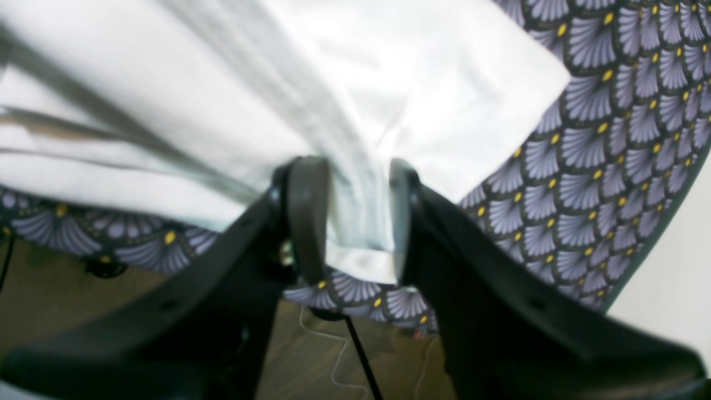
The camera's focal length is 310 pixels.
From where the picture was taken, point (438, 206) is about 8 cm away.
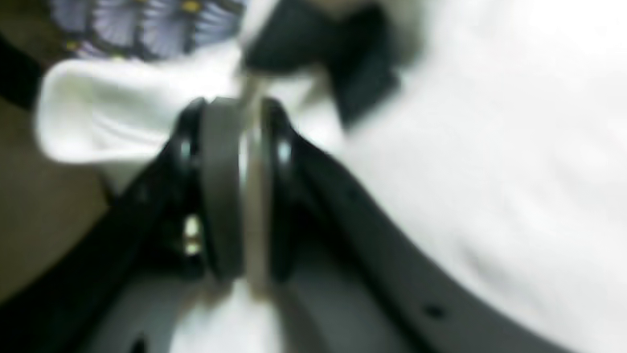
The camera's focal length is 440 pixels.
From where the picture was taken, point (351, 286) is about 7 cm away.
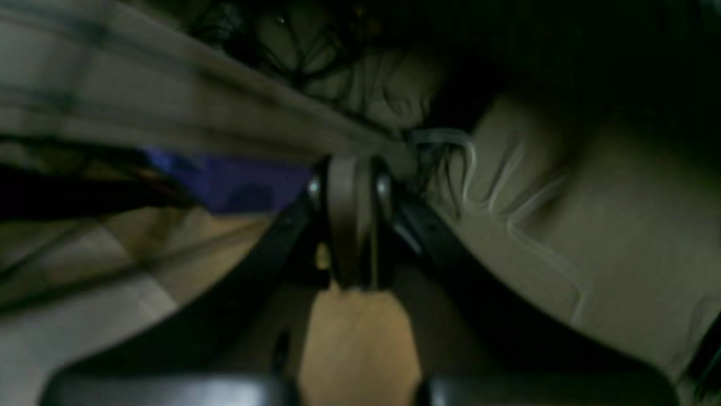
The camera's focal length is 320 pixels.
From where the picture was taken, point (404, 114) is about 43 cm away.
